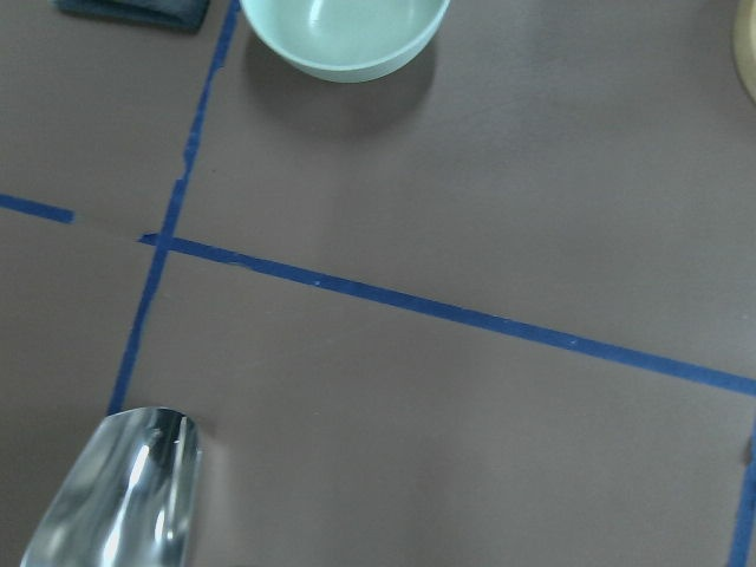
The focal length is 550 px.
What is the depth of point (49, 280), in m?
0.39
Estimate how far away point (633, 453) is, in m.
0.33
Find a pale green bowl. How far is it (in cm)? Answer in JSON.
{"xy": [343, 34], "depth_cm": 37.8}
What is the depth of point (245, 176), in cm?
38.1
